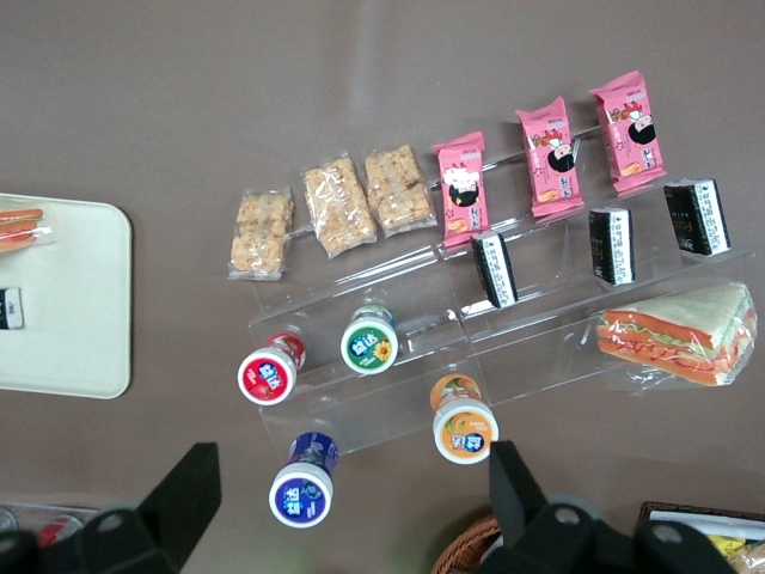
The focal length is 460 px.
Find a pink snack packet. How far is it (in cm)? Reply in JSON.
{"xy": [625, 118], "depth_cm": 50.6}
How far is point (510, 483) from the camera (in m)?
0.111
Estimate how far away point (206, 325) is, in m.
0.622
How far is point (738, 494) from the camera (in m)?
0.644
